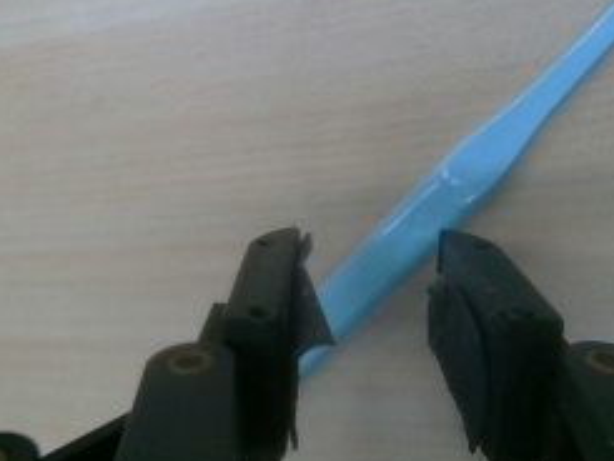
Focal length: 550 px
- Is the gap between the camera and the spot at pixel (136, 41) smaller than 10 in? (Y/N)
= Y
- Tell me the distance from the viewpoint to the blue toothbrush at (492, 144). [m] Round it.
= 0.12
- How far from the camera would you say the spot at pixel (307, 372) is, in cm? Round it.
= 15
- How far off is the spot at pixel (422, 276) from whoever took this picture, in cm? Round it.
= 12
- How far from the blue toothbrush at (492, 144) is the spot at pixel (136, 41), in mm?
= 90
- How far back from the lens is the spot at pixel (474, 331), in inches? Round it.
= 3
